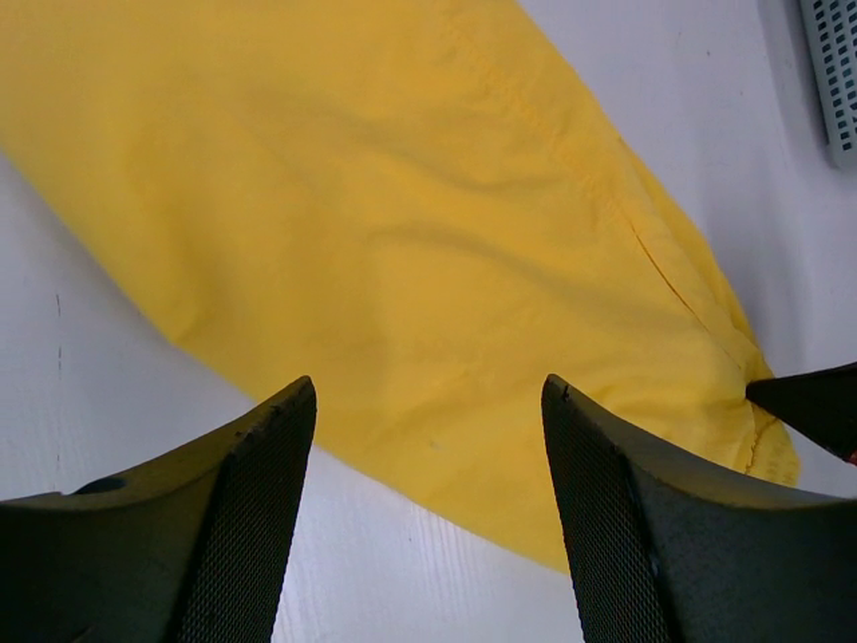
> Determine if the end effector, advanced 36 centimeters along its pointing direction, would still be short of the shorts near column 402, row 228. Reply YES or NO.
NO
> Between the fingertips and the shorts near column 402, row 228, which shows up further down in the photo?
the fingertips
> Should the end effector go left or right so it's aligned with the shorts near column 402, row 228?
left
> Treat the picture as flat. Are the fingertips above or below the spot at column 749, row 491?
above
